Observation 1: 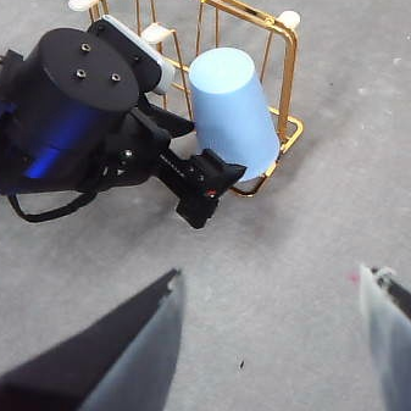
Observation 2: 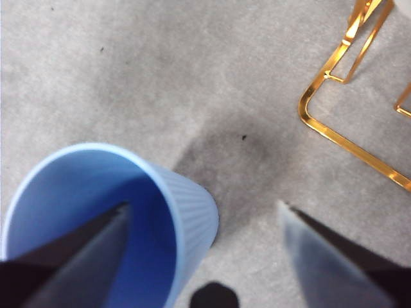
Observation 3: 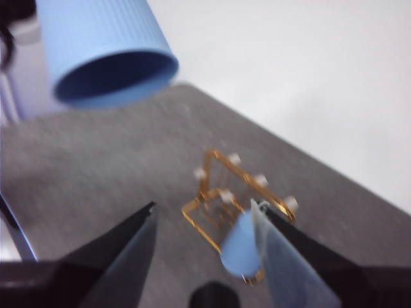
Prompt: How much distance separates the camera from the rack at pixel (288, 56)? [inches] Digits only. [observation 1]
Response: 19.2

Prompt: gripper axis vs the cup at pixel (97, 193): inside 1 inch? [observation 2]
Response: no

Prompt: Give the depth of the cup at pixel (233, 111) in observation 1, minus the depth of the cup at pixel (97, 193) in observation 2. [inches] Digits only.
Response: 11.7

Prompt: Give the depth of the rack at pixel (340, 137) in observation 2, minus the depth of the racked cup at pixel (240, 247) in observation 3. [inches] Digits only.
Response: -12.4

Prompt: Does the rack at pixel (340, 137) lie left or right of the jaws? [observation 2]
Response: right

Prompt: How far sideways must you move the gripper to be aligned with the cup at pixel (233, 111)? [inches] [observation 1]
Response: left: 1.6

